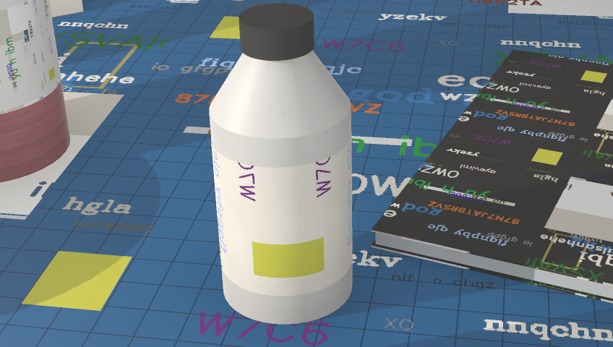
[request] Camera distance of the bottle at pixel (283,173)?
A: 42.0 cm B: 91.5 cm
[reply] A
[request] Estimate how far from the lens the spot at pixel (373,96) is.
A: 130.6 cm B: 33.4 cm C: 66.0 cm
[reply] C
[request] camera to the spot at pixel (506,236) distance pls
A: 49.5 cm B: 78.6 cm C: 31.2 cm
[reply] A
